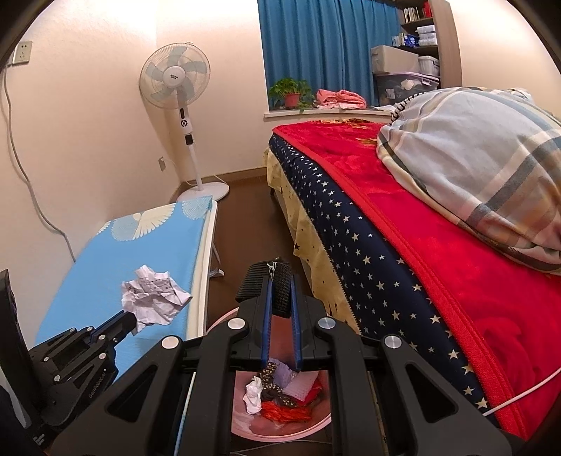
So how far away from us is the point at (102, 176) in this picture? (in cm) 61.2
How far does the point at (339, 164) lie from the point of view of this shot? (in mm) 431
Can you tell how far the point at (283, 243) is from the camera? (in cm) 104.1
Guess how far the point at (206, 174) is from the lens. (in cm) 159.0
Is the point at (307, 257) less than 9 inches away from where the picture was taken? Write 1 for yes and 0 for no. 0
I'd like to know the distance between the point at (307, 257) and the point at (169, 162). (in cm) 134.2
